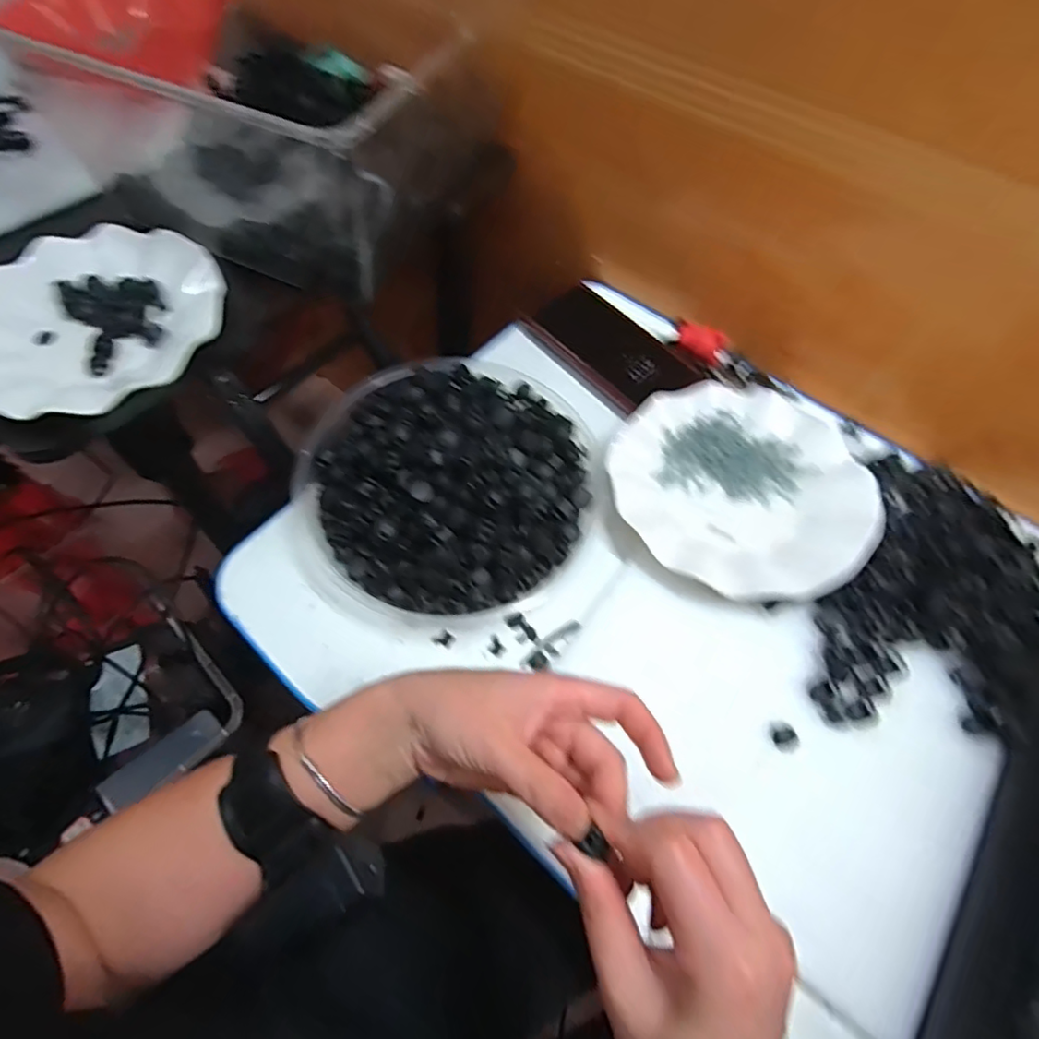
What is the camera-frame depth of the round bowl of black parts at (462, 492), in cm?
44.5
